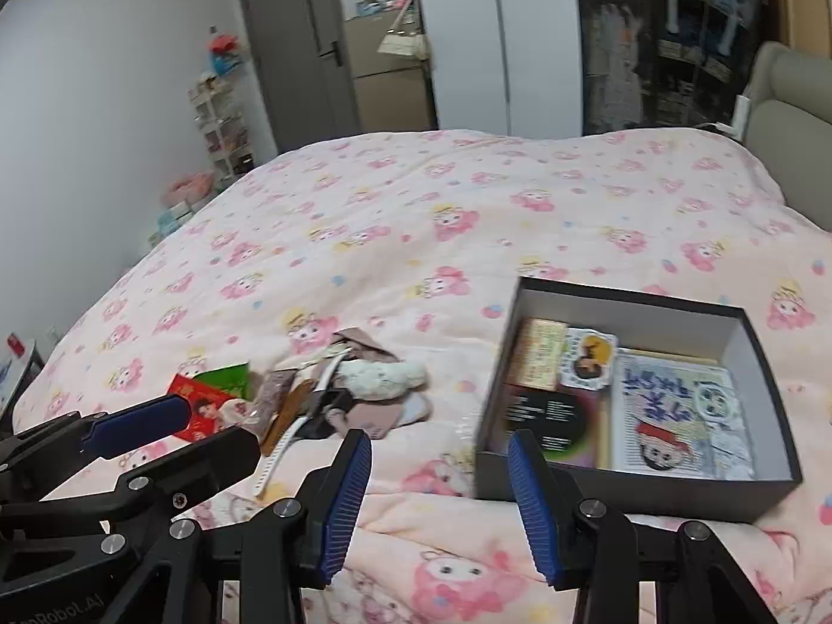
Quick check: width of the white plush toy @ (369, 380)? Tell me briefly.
Edge to edge, the white plush toy @ (369, 380) spans 0.044 m.
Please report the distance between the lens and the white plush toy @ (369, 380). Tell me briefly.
The white plush toy @ (369, 380) appears at a camera distance of 0.405 m.
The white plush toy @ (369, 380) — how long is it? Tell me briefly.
A ruler laid along the white plush toy @ (369, 380) would read about 0.105 m.
